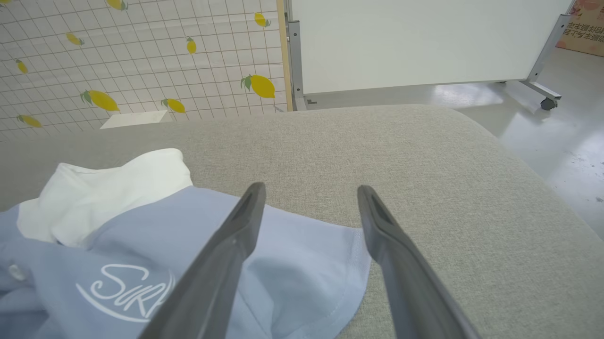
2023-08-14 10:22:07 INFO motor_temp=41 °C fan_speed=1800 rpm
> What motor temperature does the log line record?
The log line records a motor temperature of 41 °C.
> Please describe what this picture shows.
Two gripper fingers extend over a greyish-beige surface on which a light blue fabric item with white lettering and a white cloth lie, with a lemon-patterned grid and a white panel on a wheeled stand behind.
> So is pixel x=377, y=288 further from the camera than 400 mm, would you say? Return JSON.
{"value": false}
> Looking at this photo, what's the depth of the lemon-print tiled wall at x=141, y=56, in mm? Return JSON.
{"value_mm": 748}
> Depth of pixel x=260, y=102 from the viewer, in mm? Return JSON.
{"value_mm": 895}
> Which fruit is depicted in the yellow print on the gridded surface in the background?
Lemons
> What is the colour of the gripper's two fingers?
The two fingers of the gripper are grey.
